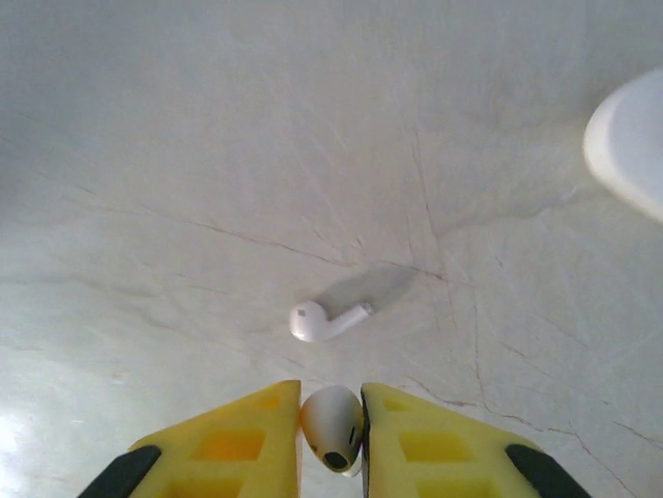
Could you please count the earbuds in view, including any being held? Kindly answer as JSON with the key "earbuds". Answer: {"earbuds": 2}
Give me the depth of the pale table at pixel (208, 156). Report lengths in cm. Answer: Approximately 17.6 centimetres
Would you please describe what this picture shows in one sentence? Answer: A yellow gripper holds a white earbud above a pale, marble-like surface where another white earbud lies, with part of a rounded white object at the right edge.
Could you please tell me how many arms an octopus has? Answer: An octopus has eight arms.
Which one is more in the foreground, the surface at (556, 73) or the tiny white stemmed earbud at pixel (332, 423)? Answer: The tiny white stemmed earbud at pixel (332, 423)
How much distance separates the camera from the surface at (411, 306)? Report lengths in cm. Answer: Approximately 16.7 centimetres
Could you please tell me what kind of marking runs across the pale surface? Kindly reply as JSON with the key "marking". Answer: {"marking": "thin brownish vein-like lines"}
